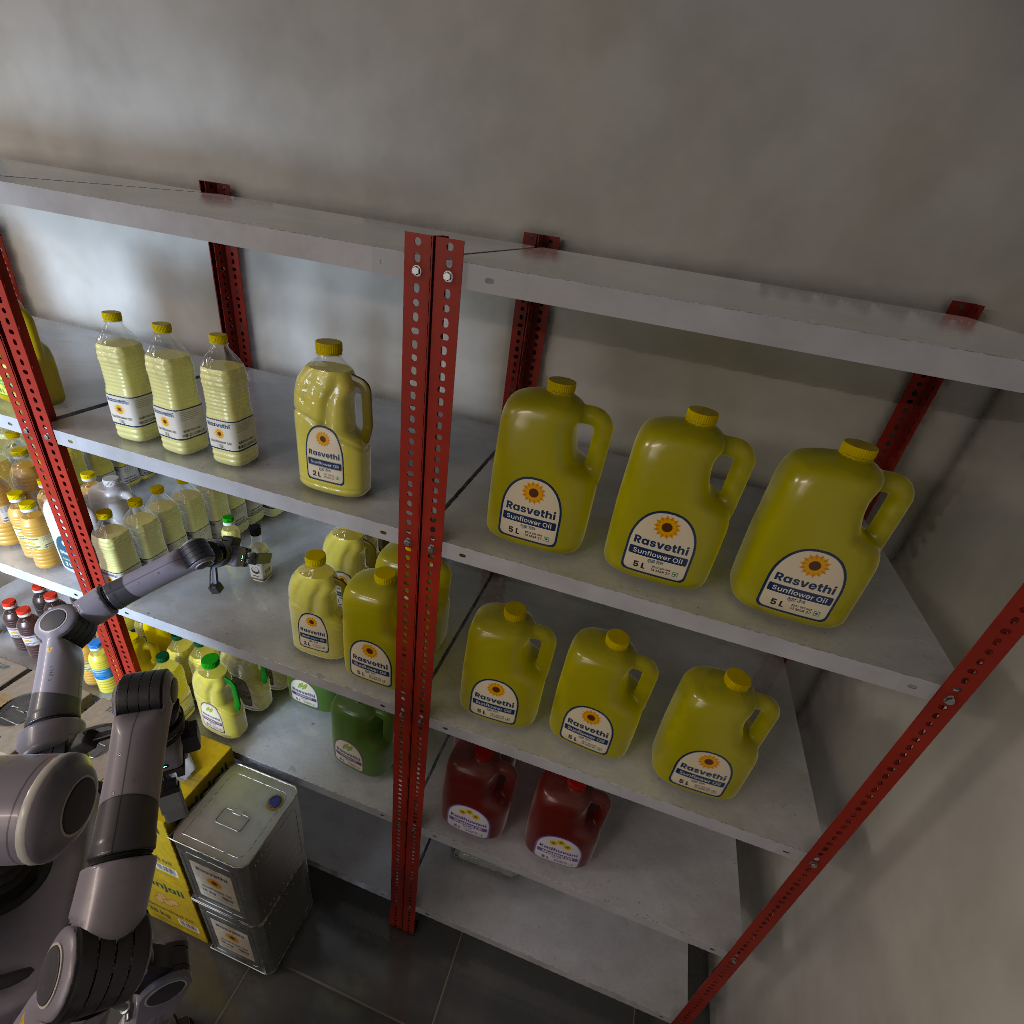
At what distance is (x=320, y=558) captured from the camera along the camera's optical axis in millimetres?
1175

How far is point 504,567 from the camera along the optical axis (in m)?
0.931

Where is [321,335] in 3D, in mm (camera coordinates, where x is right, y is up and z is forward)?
(-561, 520, 1524)

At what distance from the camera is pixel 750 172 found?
1.065 m

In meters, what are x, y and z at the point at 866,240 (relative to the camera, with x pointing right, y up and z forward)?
(0.727, 0.556, 1.060)

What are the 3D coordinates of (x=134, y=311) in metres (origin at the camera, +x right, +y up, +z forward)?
(-1.228, 0.652, 1.683)

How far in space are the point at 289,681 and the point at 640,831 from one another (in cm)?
116.6

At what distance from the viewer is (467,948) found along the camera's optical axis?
175.9 centimetres

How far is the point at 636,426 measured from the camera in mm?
1374

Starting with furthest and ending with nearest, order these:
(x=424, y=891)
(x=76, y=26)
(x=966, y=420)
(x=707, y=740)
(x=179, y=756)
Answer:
1. (x=424, y=891)
2. (x=76, y=26)
3. (x=966, y=420)
4. (x=707, y=740)
5. (x=179, y=756)

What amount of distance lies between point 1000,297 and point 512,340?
1028 mm

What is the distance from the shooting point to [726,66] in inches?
39.45

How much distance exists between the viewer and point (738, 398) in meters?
1.269

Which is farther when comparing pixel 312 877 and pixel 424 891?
pixel 312 877

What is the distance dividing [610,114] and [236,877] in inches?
79.05

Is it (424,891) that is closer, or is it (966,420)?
(966,420)

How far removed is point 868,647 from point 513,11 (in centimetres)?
138.9

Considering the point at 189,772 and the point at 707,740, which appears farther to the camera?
the point at 189,772

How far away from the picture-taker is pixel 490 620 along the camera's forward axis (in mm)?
1097

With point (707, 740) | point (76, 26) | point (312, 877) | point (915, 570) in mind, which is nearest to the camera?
point (707, 740)

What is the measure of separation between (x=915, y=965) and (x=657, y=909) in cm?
57.9

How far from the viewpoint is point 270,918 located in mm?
1514

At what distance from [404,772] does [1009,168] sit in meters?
1.803
